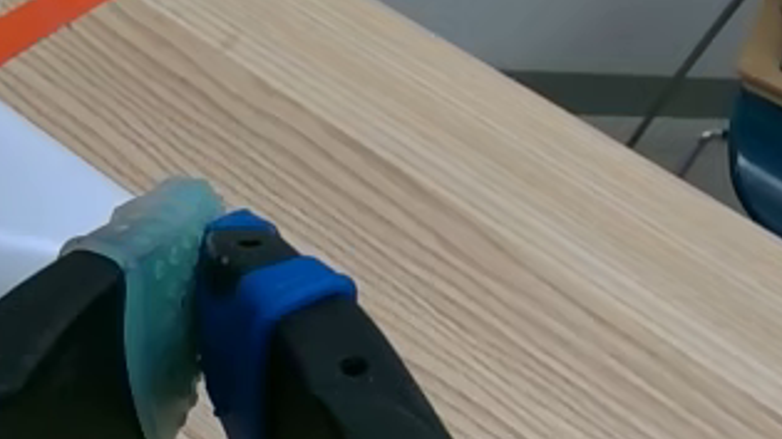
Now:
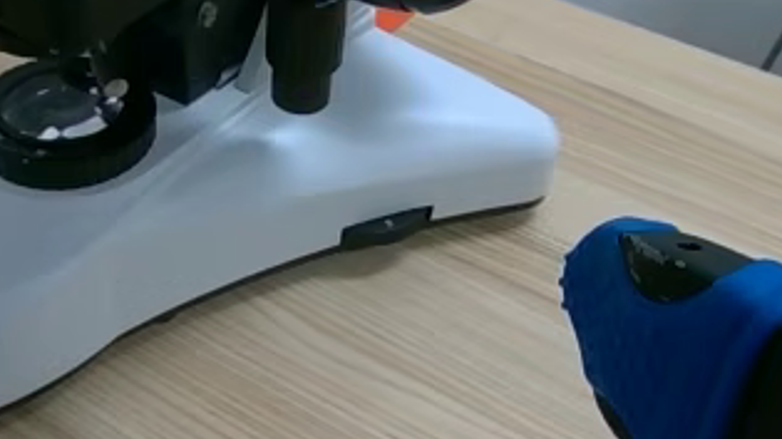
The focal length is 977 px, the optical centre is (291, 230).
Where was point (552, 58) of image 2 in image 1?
[303, 86]
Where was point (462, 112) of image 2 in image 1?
[13, 231]
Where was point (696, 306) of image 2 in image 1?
on the gripper
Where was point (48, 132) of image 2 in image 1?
out of view
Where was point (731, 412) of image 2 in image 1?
on the gripper
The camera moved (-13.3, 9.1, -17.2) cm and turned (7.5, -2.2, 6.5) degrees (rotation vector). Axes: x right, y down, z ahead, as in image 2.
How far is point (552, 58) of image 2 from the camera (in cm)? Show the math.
Same point in image 1: (303, 86)
Lens distortion: small
With the camera's turn undone = (303, 86) rotated by (-7.5, 2.2, -6.5) degrees = (331, 212)
Disparity in x = 331 - 552 = -221 px
Pixels from centre = 331 - 291 = 40 px
Depth = (focal length * move right - pixels from centre * move ahead) / disparity = (977 * (-13.3) - 40 * (-17.2)) / (-221) = (-12994.1 - (-688)) / (-221) = -12306.1 / (-221) = 55.7 cm
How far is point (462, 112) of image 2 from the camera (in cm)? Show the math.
Same point in image 1: (13, 231)
Lens distortion: small
With the camera's turn undone = (13, 231) rotated by (-7.5, 2.2, -6.5) degrees = (60, 388)
Disparity in x = 60 - 462 = -402 px
Pixels from centre = 60 - 291 = -231 px
Depth = (focal length * move right - pixels from centre * move ahead) / disparity = (977 * (-13.3) - (-231) * (-17.2)) / (-402) = (-12994.1 - 3973.2) / (-402) = -16967.3 / (-402) = 42.2 cm
